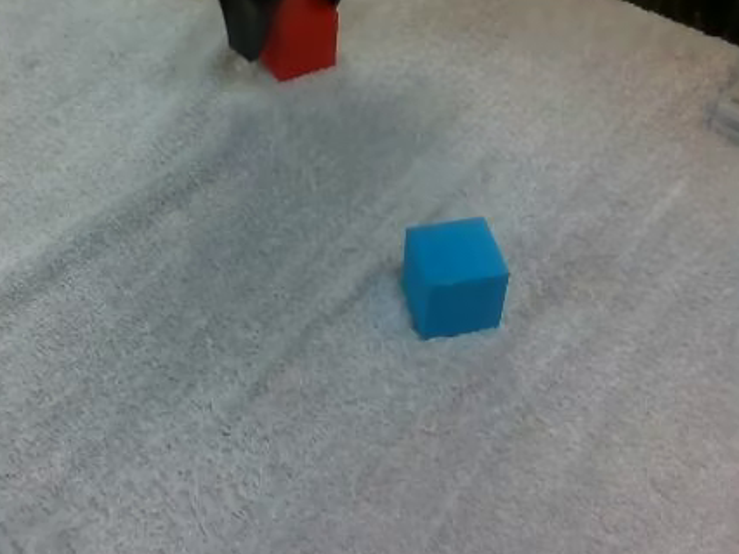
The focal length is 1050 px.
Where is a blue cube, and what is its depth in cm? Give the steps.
Pixel: (455, 277)
Endpoints: (447, 221), (462, 334)
Span in pixels = √((462 - 447)² + (334 - 221)²) = 114 px
Real span ≈ 5.5 cm
Depth = focal length · real span / span in pixels = 1050 · 5.5 / 114 = 50.7 cm
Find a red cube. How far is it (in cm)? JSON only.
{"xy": [299, 35], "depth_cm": 62.0}
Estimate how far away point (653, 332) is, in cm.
51.6
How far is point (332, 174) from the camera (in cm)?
58.2
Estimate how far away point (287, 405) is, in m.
0.481
